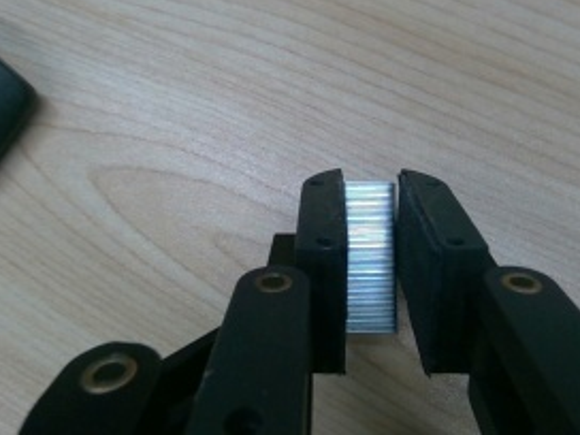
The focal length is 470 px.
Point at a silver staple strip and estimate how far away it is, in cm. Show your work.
Position in the image: (367, 195)
Opposite edges: (371, 182), (371, 331)
Apparent size = 331 - 182 = 149 px
Actual size: about 3.1 cm
Distance from the camera = focal length * actual size / apparent size = 470 * 3.1 / 149 = 9.8 cm
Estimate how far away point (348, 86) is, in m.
0.13
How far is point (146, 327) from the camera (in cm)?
11.4
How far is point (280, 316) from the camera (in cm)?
6.2
